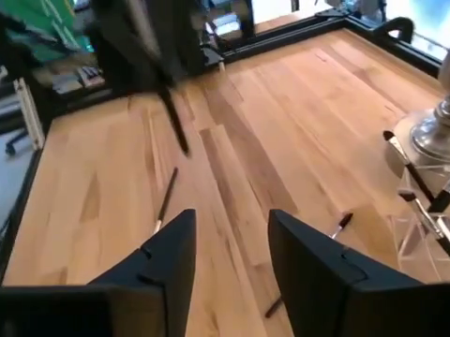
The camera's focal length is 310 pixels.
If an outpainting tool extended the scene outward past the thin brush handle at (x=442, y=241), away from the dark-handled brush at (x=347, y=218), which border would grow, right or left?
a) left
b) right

b

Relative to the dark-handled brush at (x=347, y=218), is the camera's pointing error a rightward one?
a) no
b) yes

a

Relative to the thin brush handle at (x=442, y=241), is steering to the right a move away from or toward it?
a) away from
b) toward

b

